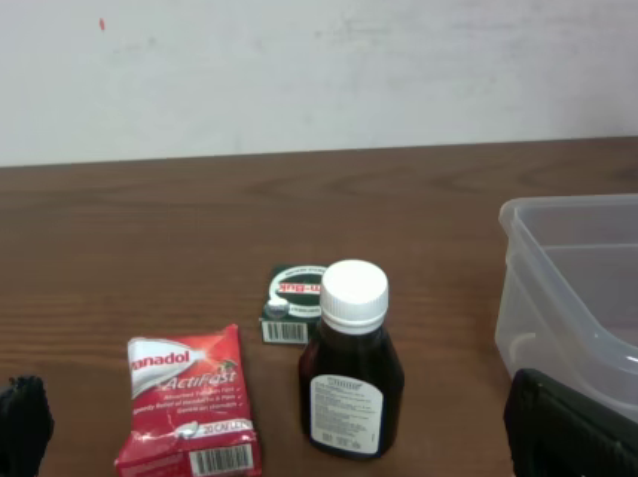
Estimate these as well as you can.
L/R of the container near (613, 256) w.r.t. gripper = right
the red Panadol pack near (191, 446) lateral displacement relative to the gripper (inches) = left: 1.4
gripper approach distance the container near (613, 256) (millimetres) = 191
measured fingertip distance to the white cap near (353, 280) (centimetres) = 12.5
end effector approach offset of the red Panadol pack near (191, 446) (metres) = 0.094
